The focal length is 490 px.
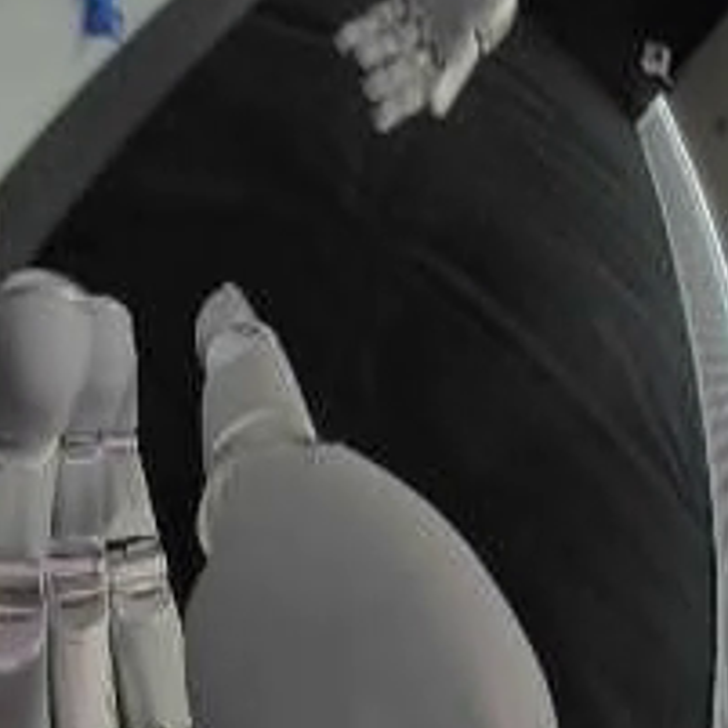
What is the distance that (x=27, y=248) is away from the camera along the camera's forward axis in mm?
299

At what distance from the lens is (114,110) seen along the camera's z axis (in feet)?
1.136

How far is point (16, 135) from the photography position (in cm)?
22.1

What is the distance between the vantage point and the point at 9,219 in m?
0.263

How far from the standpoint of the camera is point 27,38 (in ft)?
0.633
